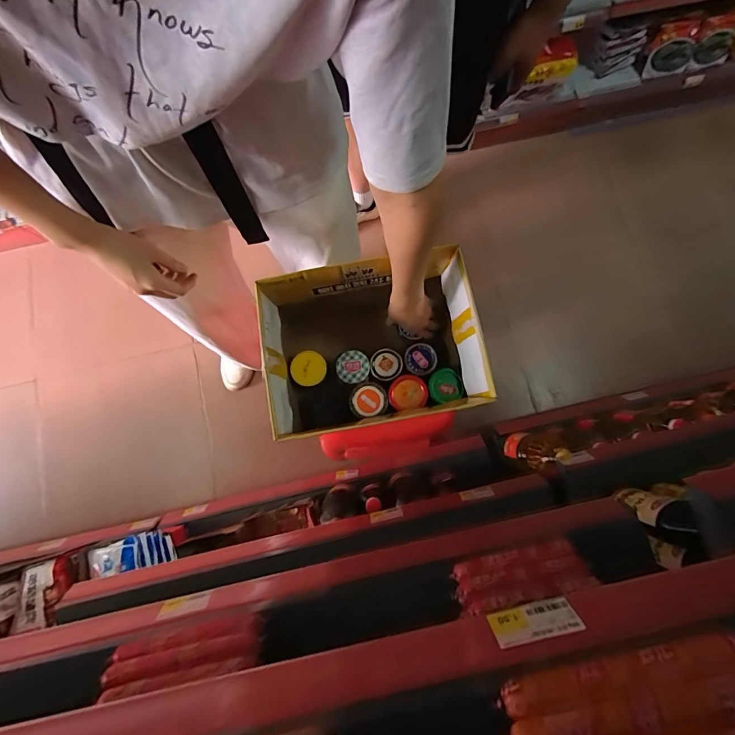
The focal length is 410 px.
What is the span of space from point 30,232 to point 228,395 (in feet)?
2.764

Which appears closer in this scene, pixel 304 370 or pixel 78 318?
pixel 304 370

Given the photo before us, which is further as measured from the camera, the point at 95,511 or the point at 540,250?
the point at 540,250

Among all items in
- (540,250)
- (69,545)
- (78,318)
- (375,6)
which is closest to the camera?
(375,6)

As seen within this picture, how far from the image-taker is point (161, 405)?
1.327 metres

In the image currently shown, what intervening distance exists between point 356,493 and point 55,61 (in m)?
0.899

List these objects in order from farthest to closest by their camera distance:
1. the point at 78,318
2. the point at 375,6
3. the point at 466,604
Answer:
the point at 78,318 → the point at 466,604 → the point at 375,6

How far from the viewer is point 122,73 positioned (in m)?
0.260

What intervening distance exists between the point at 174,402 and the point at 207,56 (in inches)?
49.18

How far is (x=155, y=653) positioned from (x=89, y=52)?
0.557 meters

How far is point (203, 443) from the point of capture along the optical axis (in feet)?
4.279

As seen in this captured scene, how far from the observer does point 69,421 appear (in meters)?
1.229

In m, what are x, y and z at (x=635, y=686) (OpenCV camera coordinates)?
(0.157, 0.185, 0.254)

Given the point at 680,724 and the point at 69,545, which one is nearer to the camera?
the point at 680,724

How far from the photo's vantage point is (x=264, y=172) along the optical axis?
466 millimetres

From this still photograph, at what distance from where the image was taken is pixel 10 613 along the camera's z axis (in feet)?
3.228

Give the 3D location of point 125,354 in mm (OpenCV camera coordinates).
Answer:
(-791, -50, 1326)

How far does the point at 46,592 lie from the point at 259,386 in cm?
67.1

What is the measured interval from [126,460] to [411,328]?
1044mm

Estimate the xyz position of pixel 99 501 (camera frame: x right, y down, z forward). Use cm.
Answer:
(-75.5, 36.8, 118.0)

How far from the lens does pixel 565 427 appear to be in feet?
3.355

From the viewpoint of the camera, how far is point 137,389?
1.323 m

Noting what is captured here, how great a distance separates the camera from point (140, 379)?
133.3cm
